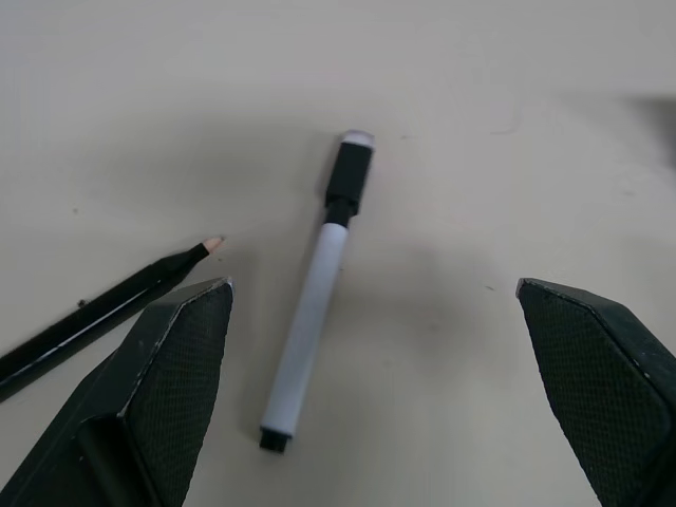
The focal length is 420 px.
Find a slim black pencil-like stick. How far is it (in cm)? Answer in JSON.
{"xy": [117, 306], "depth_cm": 13.8}
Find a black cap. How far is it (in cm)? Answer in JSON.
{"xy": [349, 175], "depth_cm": 15.6}
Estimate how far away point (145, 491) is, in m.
0.061
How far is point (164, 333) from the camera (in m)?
0.068
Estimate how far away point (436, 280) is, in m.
0.139
